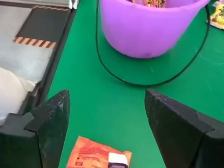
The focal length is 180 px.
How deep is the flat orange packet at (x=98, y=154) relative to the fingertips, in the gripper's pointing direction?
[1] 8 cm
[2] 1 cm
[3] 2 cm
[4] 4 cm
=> 1
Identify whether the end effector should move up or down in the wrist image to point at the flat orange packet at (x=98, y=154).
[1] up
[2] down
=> 2
